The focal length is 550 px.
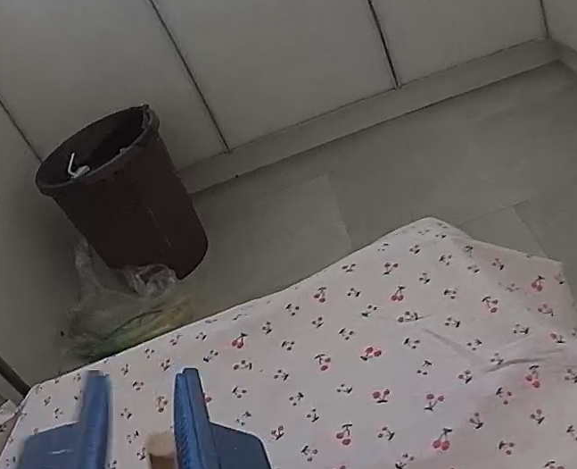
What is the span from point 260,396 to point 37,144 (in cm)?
92.3

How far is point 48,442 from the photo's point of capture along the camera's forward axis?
8.7 cm

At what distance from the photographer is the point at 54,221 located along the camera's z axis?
1.108 metres

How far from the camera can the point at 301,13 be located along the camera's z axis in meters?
1.039

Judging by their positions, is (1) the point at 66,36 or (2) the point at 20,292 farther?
(1) the point at 66,36

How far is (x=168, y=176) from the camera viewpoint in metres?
0.991

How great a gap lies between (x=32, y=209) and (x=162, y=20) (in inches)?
18.67

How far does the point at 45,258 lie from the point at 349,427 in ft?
2.731

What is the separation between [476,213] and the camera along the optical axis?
3.039 ft

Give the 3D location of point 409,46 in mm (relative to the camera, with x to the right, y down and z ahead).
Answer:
(274, -391, 1112)

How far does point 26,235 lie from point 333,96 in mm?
701

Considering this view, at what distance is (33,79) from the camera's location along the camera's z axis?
102.9 centimetres

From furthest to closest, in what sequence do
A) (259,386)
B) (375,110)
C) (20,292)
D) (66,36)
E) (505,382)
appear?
(375,110) → (66,36) → (20,292) → (259,386) → (505,382)

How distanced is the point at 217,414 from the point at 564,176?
78.1 cm

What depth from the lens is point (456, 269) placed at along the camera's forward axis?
48.1 cm

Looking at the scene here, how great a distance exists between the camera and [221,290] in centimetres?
100.1

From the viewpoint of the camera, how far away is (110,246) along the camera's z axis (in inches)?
38.63

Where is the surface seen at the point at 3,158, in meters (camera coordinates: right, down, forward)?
(-0.569, -0.160, 0.998)

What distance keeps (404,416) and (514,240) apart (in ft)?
1.825

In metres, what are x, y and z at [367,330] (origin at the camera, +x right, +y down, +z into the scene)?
(0.070, 0.080, 0.467)

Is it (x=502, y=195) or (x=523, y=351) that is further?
(x=502, y=195)

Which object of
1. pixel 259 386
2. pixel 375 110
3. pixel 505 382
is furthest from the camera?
pixel 375 110

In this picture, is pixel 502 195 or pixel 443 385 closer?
pixel 443 385
